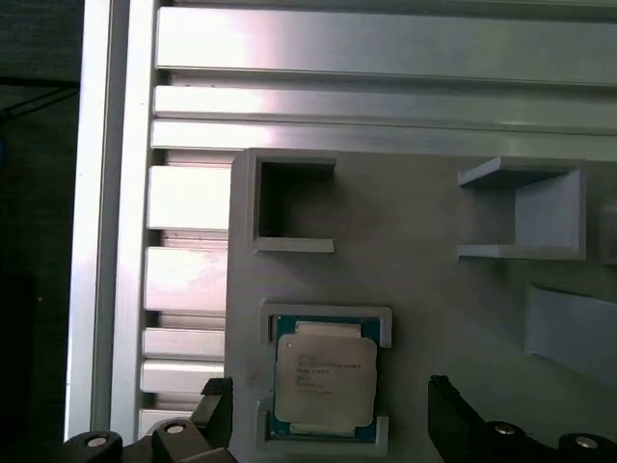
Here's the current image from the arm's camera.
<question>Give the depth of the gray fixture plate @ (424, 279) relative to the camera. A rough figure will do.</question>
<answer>18 centimetres</answer>
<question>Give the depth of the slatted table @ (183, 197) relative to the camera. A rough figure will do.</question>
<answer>19 centimetres</answer>
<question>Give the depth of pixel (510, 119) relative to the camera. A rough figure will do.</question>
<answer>19 centimetres</answer>
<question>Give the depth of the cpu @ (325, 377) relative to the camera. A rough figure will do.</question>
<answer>16 centimetres</answer>
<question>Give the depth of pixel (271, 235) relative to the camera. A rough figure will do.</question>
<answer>17 centimetres</answer>
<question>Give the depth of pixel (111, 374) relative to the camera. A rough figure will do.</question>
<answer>19 centimetres</answer>
